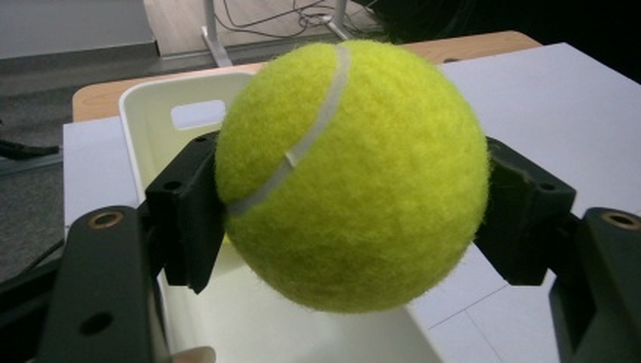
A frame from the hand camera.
the white bin at column 142, row 114 vs the point at column 395, row 328, which is further away
Answer in a sentence. Answer: Between the white bin at column 142, row 114 and the point at column 395, row 328, the object deeper in the scene is the white bin at column 142, row 114.
Does the point at column 348, row 341 sit beyond the 0.3 m mark from the camera? Answer: no
Taking the point at column 141, row 96 as the reference, how far behind it is the point at column 89, row 188 in depth? Answer in a sentence. Answer: The front-to-back separation from the point at column 141, row 96 back to the point at column 89, row 188 is 0.053 m.
Tell me how far into the scene the tennis ball at column 351, row 174 sits, measured from the camera. Answer in a sentence. Answer: The distance between the lens and the tennis ball at column 351, row 174 is 0.062 m.
How far from the camera would you say the point at column 492, row 21 is? Answer in a sentence. Answer: The depth at the point at column 492, row 21 is 1.380 m.
Estimate the distance between the camera and the point at column 14, row 123. Answer in a sentence. Answer: In camera coordinates, the point at column 14, row 123 has a depth of 1.219 m.
